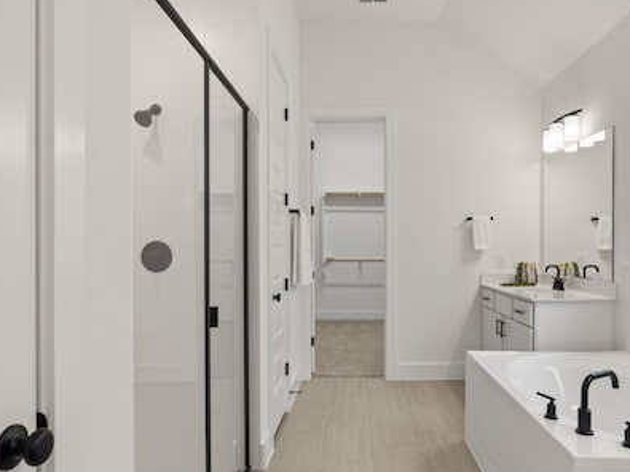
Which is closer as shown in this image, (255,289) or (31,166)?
(31,166)

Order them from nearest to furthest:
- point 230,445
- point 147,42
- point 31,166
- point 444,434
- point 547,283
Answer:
point 31,166
point 147,42
point 230,445
point 444,434
point 547,283

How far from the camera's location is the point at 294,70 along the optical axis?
150 inches

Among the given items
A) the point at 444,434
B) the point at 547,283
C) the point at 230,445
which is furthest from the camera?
the point at 547,283

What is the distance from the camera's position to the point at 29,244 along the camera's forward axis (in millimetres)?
736

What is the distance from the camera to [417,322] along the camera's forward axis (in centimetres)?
404

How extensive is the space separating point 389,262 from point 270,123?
69.7 inches

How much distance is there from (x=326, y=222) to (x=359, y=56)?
3.23m

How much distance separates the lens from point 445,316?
13.2 ft

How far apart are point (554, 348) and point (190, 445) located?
7.63 feet

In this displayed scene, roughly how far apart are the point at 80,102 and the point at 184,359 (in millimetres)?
932

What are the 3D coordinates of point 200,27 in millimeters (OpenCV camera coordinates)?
(-530, -979, 2355)

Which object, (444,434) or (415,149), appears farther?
(415,149)

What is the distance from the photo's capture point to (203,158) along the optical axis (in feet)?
5.66

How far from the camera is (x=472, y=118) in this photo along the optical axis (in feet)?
13.3

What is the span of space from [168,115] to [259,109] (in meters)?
1.04

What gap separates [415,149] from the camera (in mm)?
4071

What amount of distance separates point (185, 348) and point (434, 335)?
2892 mm

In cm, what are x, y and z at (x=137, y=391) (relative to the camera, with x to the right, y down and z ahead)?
(-44, 39, 125)

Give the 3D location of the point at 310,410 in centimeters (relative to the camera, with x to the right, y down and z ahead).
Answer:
(-2, 122, 335)

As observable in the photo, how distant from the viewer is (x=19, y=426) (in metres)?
0.70

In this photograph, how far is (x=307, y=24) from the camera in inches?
162

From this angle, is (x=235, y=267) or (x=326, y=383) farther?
(x=326, y=383)
